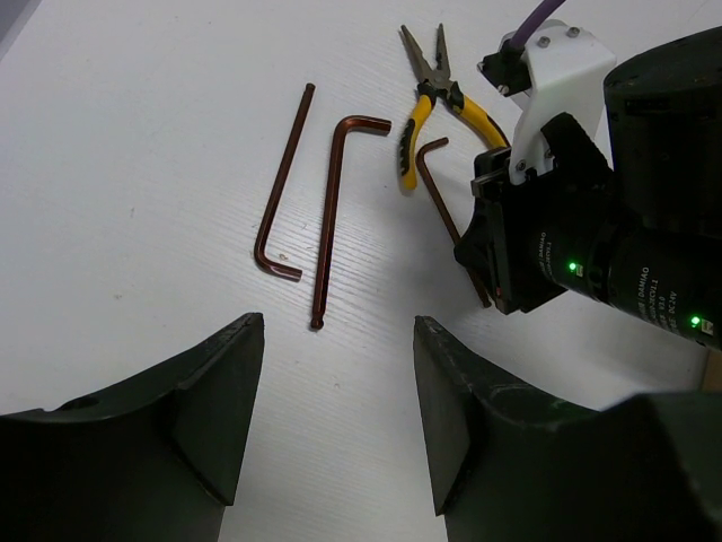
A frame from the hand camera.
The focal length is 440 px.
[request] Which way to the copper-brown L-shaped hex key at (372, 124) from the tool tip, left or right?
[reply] Right
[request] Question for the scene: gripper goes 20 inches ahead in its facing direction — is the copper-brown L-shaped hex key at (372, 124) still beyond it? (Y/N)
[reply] N
